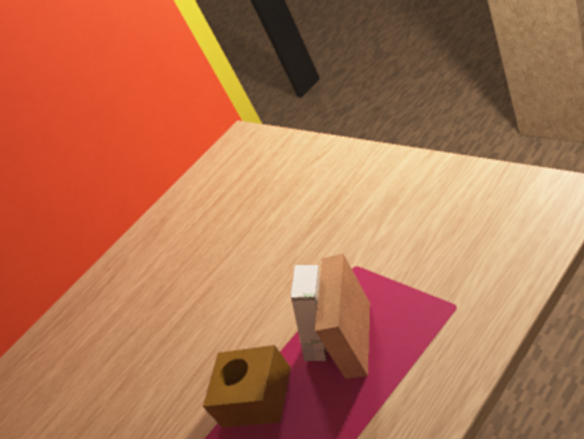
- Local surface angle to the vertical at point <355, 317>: 0 degrees
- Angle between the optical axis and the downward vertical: 54 degrees
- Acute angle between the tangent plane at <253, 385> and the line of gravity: 90 degrees
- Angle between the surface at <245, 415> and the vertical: 0 degrees
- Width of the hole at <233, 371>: 0.047 meters
